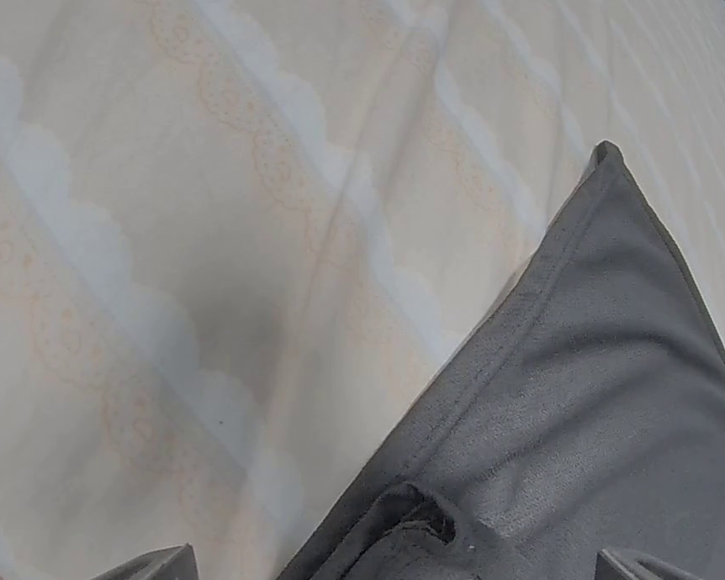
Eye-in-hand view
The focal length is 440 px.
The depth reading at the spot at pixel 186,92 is 12.5 centimetres.
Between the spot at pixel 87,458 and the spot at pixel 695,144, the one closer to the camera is the spot at pixel 87,458.
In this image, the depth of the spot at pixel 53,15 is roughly 10.8 centimetres.
